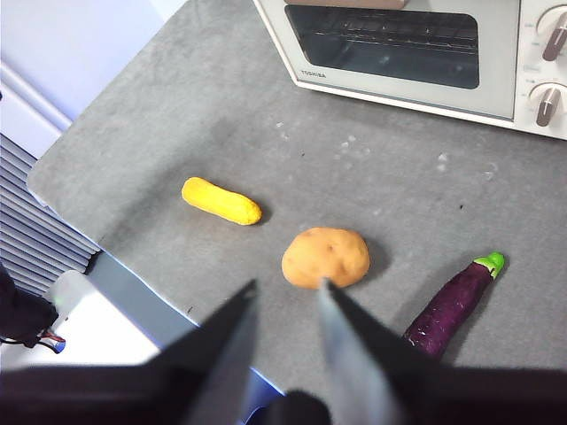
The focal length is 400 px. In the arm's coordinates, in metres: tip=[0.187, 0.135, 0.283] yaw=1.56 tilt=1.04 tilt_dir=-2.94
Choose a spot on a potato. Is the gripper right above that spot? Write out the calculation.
Potato: pixel (330, 252)
Spot straight below the gripper: (391, 421)
Gap right in the picture ≈ -0.031 m
Gap up in the picture ≈ 0.136 m
Picture right, in the arm's axes = (cos(yaw), sin(yaw)) = (cos(1.56), sin(1.56)) = (0.011, 1.000)
Picture up, in the arm's axes = (-sin(yaw), cos(yaw)) = (-1.000, 0.011)
Move = gap right * picture right + gap up * picture up = -0.031 * (0.011, 1.000) + 0.136 * (-1.000, 0.011) = (-0.136, -0.030) m
Goal = tip + move = (0.187, 0.135) + (-0.136, -0.030) = (0.051, 0.105) m
Distance to move = sqrt((-0.136)^2 + (-0.030)^2) = 0.139 m
Lined up (within 0.02 m)? 0.139 >= 0.02, so no
